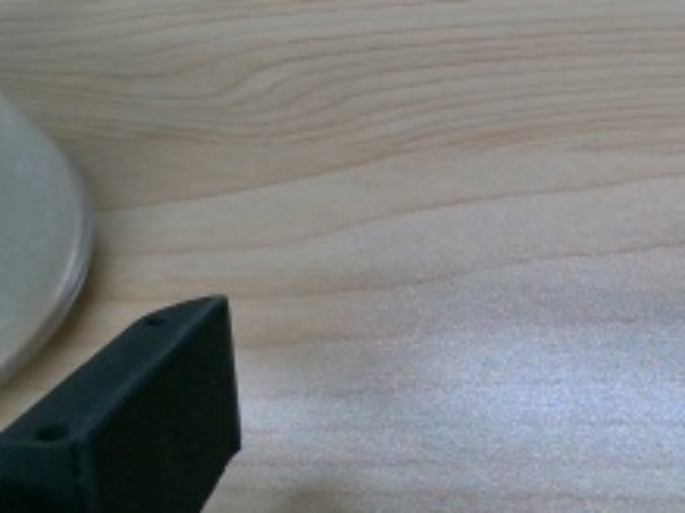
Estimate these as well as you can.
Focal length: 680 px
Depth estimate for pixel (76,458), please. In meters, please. That's 0.067 meters.
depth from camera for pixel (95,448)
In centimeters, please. Around 6.9 centimeters.
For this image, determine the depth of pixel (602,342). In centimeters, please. About 14.8 centimeters from the camera.
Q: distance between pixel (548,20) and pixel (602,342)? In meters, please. ~0.114 meters
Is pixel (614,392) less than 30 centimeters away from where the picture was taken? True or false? true
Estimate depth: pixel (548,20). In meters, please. Maybe 0.211 meters.
